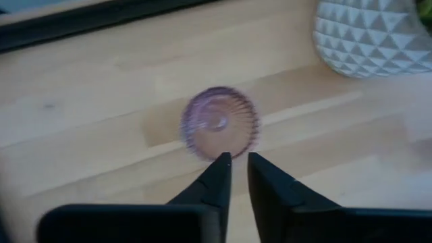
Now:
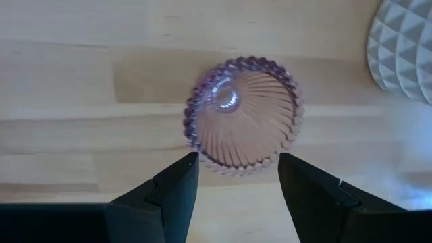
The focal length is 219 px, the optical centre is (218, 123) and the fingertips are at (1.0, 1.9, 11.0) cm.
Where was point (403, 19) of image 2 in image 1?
[326, 26]
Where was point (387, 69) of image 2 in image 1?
[337, 61]
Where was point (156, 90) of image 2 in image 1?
[172, 130]
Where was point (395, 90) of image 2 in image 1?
[354, 75]
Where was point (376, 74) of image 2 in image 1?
[334, 67]
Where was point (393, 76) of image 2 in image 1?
[343, 65]
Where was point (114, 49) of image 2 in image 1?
[138, 113]
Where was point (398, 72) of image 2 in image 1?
[344, 61]
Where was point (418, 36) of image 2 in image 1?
[338, 34]
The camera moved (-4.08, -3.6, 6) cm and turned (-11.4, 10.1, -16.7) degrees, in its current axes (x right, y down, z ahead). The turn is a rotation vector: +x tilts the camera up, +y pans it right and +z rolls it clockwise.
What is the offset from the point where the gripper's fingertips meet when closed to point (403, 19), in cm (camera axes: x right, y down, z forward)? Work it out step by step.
Match in image 1: (326, 26)
Lens distortion: small
With the camera's turn undone = (326, 26) rotated by (11.4, -10.1, 16.7) degrees = (319, 12)
Parallax in x = 319 - 403 = -84 px
Pixels from centre = 319 - 218 = 101 px
Depth = (focal length * move right - pixels from centre * move ahead) / parallax = (219 * (-4.08) - 101 * 6) / (-84) = (-893.52 - 606) / (-84) = -1499.52 / (-84) = 17.9 cm
Right of the camera ~ 15.4 cm
Down from the camera ~ -8.6 cm
From the fingertips = (right, down, depth) - fingertips = (15.4, -8.6, 17.9) - (1.0, 1.9, 11.0) = (14.4, -10.5, 6.9) cm
If I closed now, would that point be between the fingertips? no
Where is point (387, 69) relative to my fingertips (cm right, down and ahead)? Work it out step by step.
Match in image 1: (337, 61)
Lens distortion: small
With the camera's turn undone = (337, 61) rotated by (11.4, -10.1, 16.7) degrees = (315, 50)
Parallax in x = 315 - 387 = -72 px
Pixels from centre = 315 - 218 = 97 px
Depth = (focal length * move right - pixels from centre * move ahead) / parallax = (219 * (-4.08) - 97 * 6) / (-72) = (-893.52 - 582) / (-72) = -1475.52 / (-72) = 20.5 cm
Right of the camera ~ 16.0 cm
Down from the camera ~ -5.2 cm
From the fingertips = (right, down, depth) - fingertips = (16.0, -5.2, 20.5) - (1.0, 1.9, 11.0) = (15.0, -7.1, 9.5) cm
If I closed now, would that point be between the fingertips? no
